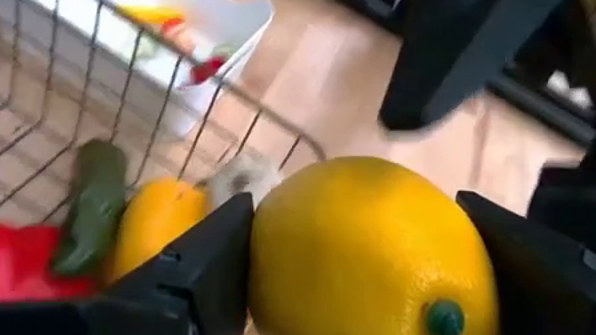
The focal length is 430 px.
closer: the spot at pixel x=40, y=192 or the spot at pixel x=426, y=79	the spot at pixel x=426, y=79
depth at the yellow lemon seen at x=370, y=270	2.9 inches
camera-to-green cucumber distance	9.8 inches
less depth (the spot at pixel x=96, y=262 vs the spot at pixel x=386, y=16)	the spot at pixel x=96, y=262
